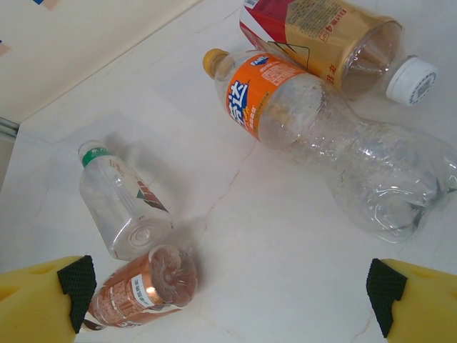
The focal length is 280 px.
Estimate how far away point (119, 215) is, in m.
0.270
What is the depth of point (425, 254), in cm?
18.7
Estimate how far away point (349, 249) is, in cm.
21.3
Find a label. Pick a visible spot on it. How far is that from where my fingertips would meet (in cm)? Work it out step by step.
Where the fingertips would meet: pixel (231, 272), depth ≈ 9.4 cm
Label: pixel (264, 73), depth ≈ 22.4 cm
Forward = object depth − fingertip depth = 22.4 − 9.4 = 13.0 cm
Right of the fingertips ≈ 2.9 cm
Down from the fingertips ≈ -11.2 cm
Total distance = √(forward² + right² + down²) = √(13.0² + 2.9² + (-11.2)²) = 17.4 cm
